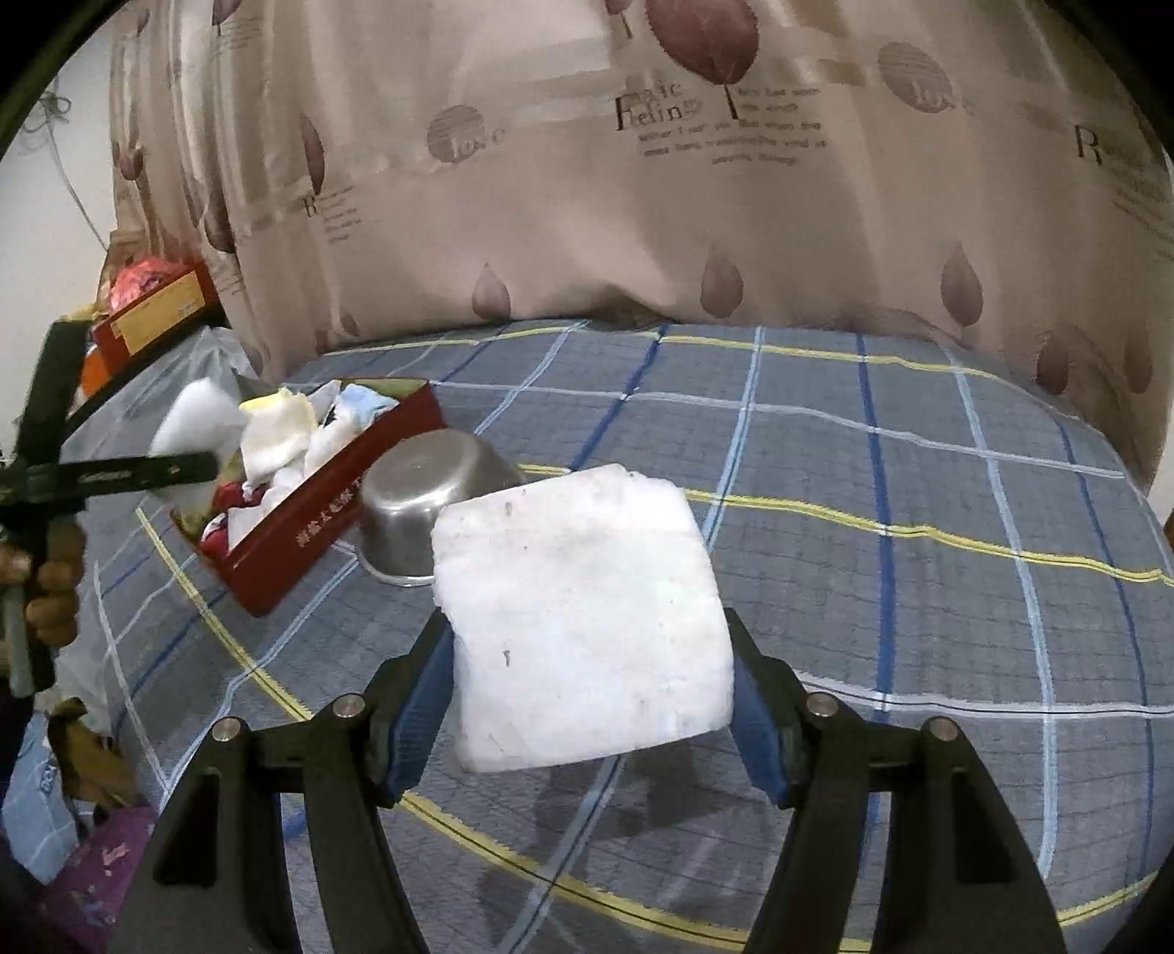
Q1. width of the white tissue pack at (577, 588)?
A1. 0.064 metres

